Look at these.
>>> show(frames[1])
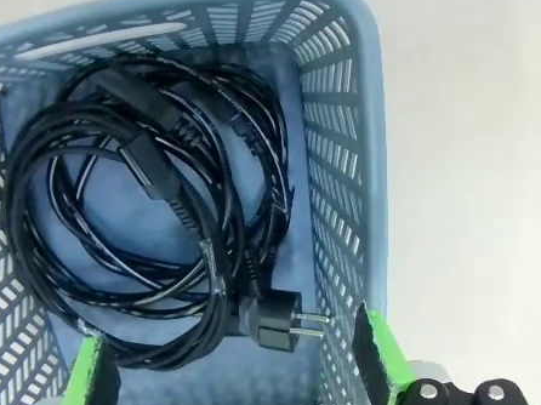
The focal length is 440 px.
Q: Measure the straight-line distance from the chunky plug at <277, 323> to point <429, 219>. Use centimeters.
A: 14.1
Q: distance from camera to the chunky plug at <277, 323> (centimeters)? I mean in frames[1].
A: 23.8
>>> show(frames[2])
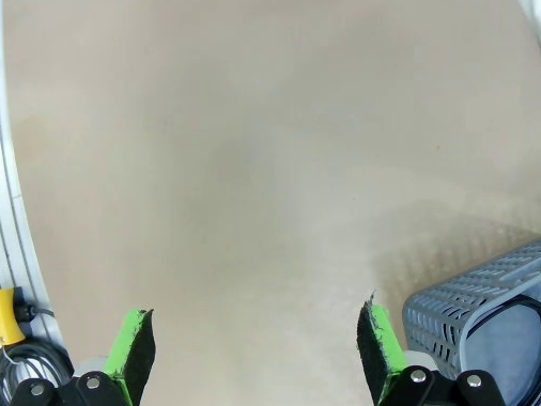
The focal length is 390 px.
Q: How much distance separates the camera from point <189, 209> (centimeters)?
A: 32.6
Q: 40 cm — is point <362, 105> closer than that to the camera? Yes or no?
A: yes
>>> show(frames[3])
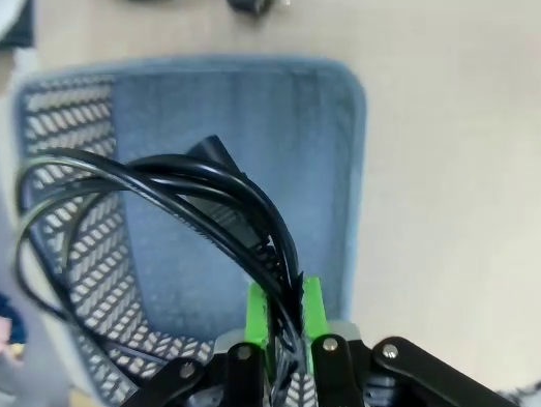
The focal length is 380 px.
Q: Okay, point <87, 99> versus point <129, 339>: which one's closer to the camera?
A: point <87, 99>
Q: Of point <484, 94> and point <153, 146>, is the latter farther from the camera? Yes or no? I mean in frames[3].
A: yes
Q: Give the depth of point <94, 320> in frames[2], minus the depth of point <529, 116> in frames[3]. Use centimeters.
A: 4.4
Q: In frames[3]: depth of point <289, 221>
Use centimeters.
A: 34.1
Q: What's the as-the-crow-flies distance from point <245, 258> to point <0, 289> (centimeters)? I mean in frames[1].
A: 16.0
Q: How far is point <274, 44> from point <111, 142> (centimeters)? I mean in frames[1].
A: 11.9
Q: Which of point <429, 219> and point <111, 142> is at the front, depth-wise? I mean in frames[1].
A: point <111, 142>
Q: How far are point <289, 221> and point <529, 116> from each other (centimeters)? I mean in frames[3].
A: 24.1
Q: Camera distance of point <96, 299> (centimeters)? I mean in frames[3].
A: 31.3
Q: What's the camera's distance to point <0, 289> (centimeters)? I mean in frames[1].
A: 24.0
